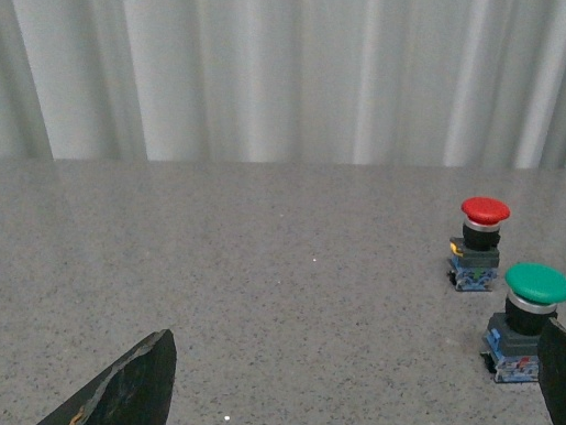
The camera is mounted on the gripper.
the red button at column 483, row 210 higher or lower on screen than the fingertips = higher
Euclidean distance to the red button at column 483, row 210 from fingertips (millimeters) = 290
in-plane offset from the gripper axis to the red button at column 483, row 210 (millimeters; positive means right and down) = 133, 82
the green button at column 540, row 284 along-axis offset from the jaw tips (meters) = 0.14
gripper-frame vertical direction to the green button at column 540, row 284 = down
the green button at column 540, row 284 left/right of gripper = right
